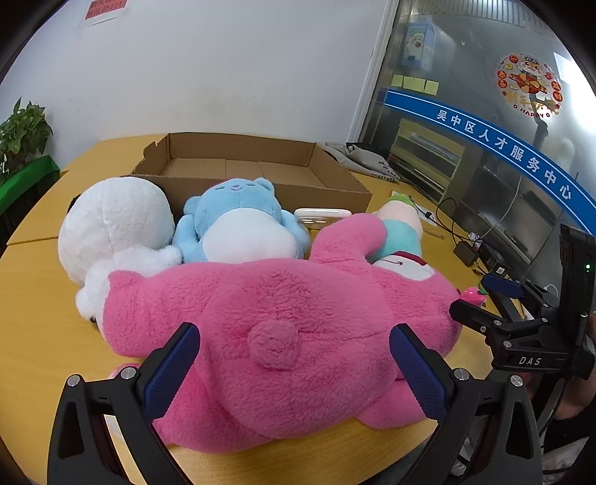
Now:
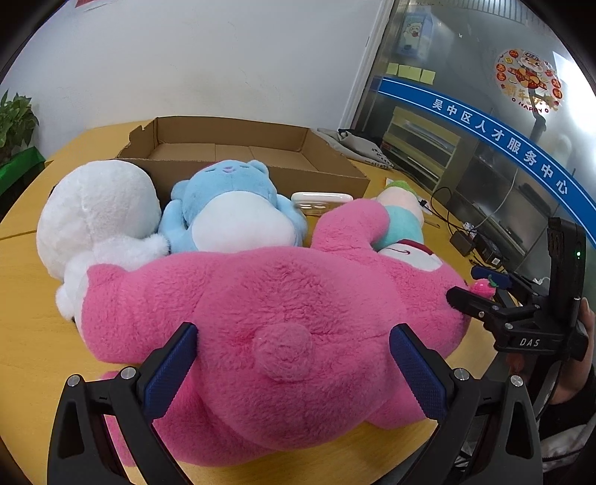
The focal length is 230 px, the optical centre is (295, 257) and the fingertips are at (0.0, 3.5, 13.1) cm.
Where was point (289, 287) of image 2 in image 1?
[281, 292]
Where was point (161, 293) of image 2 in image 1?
[175, 296]
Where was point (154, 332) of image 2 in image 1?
[168, 329]
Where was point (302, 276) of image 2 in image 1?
[293, 283]
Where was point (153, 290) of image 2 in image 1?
[168, 293]
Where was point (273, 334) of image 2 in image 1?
[265, 328]
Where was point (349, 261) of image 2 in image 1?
[342, 271]
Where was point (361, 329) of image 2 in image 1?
[345, 330]
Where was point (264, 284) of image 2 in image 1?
[261, 289]
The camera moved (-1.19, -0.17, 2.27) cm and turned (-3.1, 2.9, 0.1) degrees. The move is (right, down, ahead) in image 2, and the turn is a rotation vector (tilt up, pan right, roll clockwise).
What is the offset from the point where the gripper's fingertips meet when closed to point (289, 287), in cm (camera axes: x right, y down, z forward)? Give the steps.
In image 1: (281, 292)
Lens distortion: small
Corrected for the turn = (281, 292) rotated by (3.1, -2.9, -0.1) degrees = (269, 280)
Shift in x = 269 - 289 = -20 px
Pixels from centre = 269 - 295 = -26 px
Depth = (focal length · move right - pixels from centre · move ahead) / shift = (230 · (-1.19) - (-26) · 2.27) / (-20) = (-273.7 - (-59.02)) / (-20) = -214.68 / (-20) = 10.7 cm
Right of the camera = (x - centre x) · depth / focal length = (289 - 295) · 10.7 / 230 = -0.3 cm
Down from the camera = (y - centre y) · depth / focal length = (287 - 257) · 10.7 / 230 = 1.4 cm
From the fingertips = (right, down, depth) - fingertips = (-0.3, 1.4, 10.7) - (0.0, 3.5, 13.1) = (-0.3, -2.1, -2.4) cm
Would closing now pinch that exact spot? no
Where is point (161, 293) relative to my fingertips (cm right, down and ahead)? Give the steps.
In image 1: (175, 296)
Lens distortion: too large to triangulate
Depth by eye ≈ 11.8 cm
Right of the camera ≈ -7.9 cm
Down from the camera ≈ 2.1 cm
From the fingertips = (right, down, depth) - fingertips = (-7.9, 2.1, 11.8) - (0.0, 3.5, 13.1) = (-7.9, -1.4, -1.3) cm
Would closing now pinch that exact spot? no
